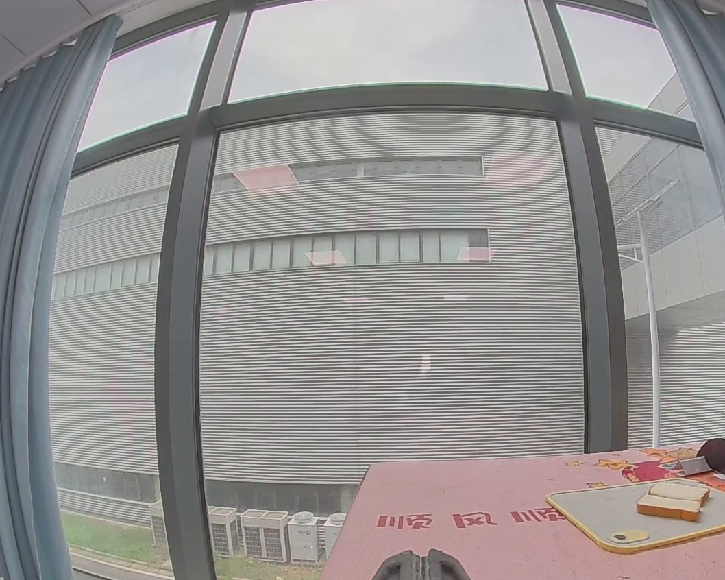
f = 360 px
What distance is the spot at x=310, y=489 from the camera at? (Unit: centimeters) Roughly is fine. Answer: It's 111 cm away.
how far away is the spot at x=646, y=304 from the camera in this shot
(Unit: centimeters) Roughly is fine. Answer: Estimated at 100 cm.
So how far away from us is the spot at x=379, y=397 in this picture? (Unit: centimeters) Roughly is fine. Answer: Somewhere near 115 cm.
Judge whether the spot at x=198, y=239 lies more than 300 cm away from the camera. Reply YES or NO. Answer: NO
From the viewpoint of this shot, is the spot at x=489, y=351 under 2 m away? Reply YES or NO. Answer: YES
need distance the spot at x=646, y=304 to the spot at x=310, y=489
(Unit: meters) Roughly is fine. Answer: roughly 1.34 m
